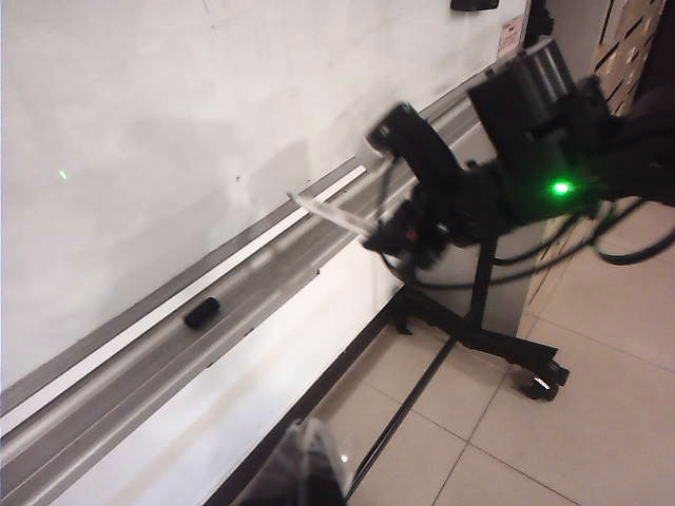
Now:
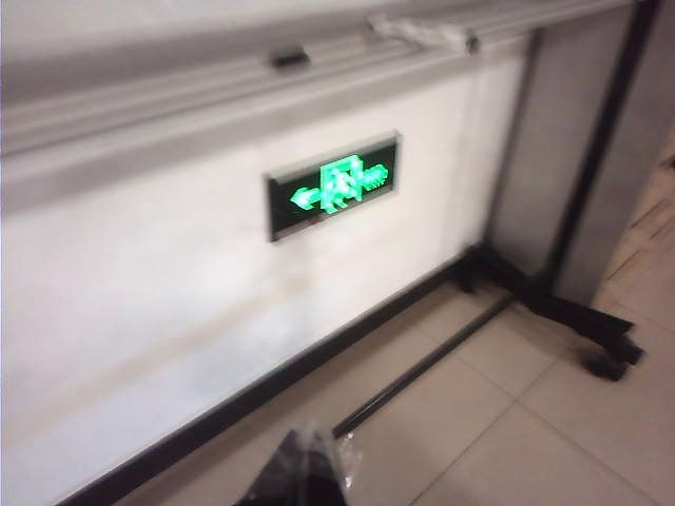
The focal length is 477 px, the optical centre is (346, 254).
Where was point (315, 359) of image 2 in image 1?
[272, 445]
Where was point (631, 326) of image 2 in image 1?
[556, 350]
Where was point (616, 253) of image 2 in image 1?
[531, 287]
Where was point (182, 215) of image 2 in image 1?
hidden
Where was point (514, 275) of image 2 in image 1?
[445, 314]
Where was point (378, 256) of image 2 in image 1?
[316, 334]
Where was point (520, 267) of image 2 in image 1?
[449, 304]
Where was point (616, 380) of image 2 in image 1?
[550, 399]
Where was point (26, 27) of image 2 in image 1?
out of view
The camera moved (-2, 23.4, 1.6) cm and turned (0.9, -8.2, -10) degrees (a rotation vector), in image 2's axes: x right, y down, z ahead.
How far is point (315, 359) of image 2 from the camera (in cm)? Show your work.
In image 1: (272, 445)
Lens distortion: small
With the camera's turn undone = (272, 445) rotated by (-0.9, 8.2, 10) degrees = (308, 441)
Disparity in y = 441 − 359 = 82 px
Pixels from centre = 441 − 254 = 187 px
Depth = (focal length × move down − pixels from centre × move ahead) / disparity = (477 × 23.4 − 187 × 1.6) / 82 = (11161.8 − 299.2) / 82 = 10862.6 / 82 = 132.5 cm
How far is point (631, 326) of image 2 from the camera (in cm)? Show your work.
In image 1: (556, 350)
Lens distortion: small
With the camera's turn undone = (556, 350) rotated by (-0.9, 8.2, 10) degrees = (621, 410)
Disparity in y = 410 − 326 = 84 px
Pixels from centre = 410 − 254 = 156 px
Depth = (focal length × move down − pixels from centre × move ahead) / disparity = (477 × 23.4 − 156 × 1.6) / 84 = (11161.8 − 249.6) / 84 = 10912.2 / 84 = 129.9 cm
